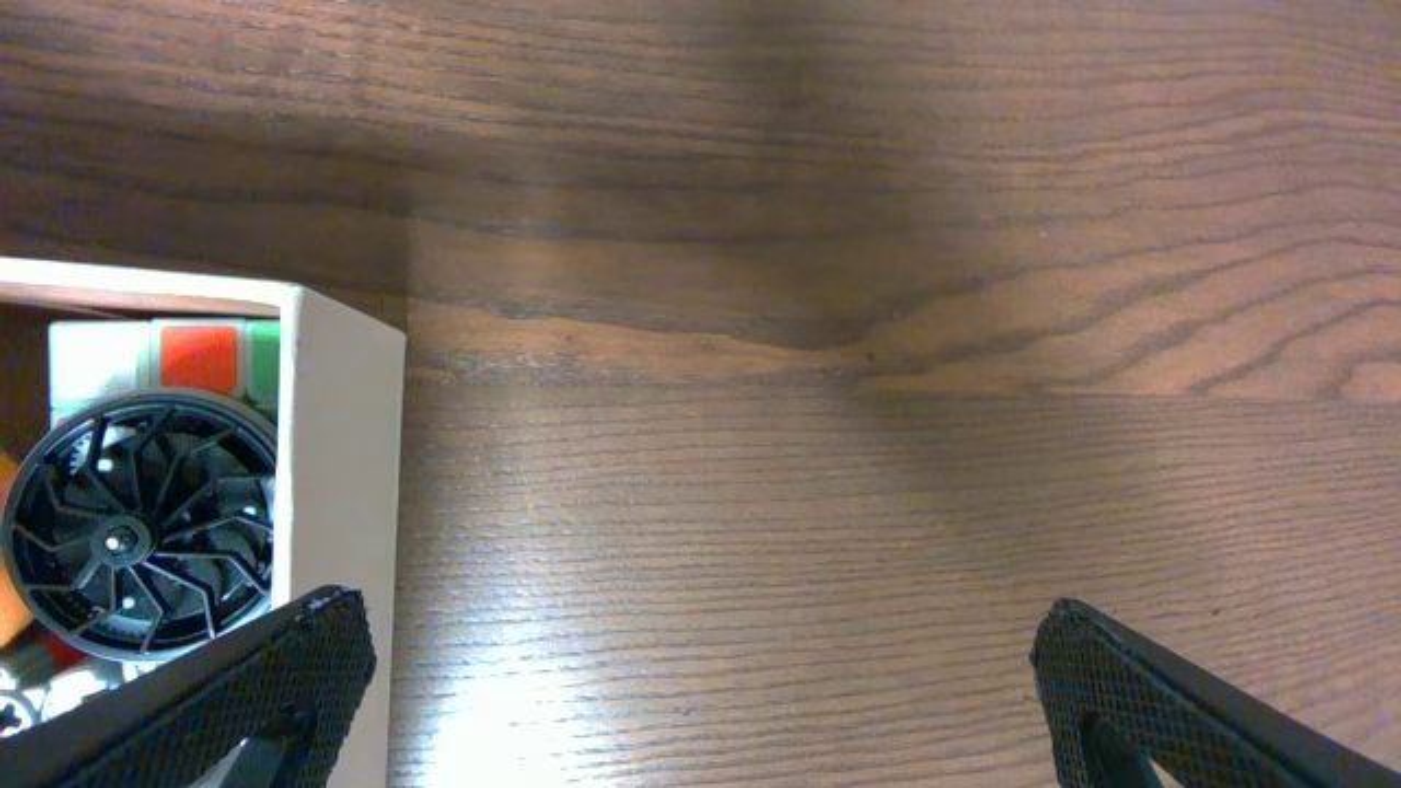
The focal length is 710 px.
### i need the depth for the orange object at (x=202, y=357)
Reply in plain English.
Maybe 15.5 cm.

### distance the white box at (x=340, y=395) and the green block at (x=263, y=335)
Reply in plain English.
~2.8 cm

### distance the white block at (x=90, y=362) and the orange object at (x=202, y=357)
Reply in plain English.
roughly 2.2 cm

